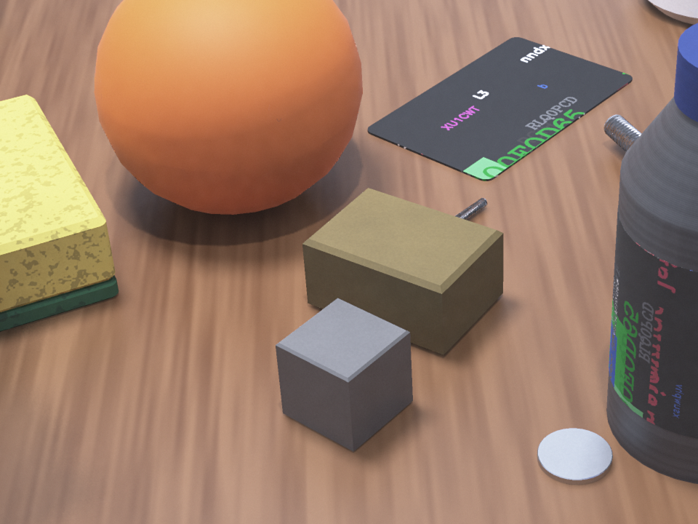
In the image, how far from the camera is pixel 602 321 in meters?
0.43

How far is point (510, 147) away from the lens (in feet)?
1.66

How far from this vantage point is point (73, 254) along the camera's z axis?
43.6 centimetres

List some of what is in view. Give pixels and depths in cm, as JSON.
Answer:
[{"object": "coin", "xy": [574, 456], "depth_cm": 38.2}]

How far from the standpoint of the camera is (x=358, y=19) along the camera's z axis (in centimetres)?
59.0

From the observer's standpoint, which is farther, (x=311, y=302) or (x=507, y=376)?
(x=311, y=302)

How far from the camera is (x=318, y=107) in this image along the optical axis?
44.6 centimetres

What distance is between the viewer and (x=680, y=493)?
37.3 centimetres

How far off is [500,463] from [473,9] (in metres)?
0.26

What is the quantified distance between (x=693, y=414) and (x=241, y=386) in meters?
0.12

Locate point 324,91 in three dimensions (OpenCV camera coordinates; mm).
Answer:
(-7, -50, 447)

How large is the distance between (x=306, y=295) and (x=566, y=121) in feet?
0.41

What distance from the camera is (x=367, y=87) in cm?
54.6

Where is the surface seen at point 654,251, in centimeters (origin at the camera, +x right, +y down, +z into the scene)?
(7.0, -0.2, 34.4)

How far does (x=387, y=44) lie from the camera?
57.2cm

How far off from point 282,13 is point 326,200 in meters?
0.07

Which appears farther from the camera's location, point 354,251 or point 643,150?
point 354,251

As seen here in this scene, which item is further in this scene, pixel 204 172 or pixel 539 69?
pixel 539 69
